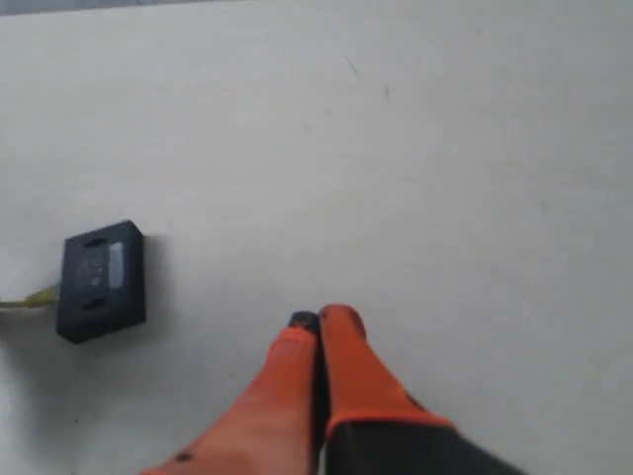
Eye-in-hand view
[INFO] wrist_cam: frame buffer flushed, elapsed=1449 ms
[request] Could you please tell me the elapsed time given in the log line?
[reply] 1449 ms
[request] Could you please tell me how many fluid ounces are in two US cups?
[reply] There are 16 US fluid ounces in two US cups.
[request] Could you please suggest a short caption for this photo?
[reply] Gripper above a pale tabletop
[request] Range to the point at (228,78)?
[reply] 480 millimeters
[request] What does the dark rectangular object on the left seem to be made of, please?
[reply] It looks like it's made of black plastic.
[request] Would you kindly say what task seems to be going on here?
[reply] Possibly reaching for an object
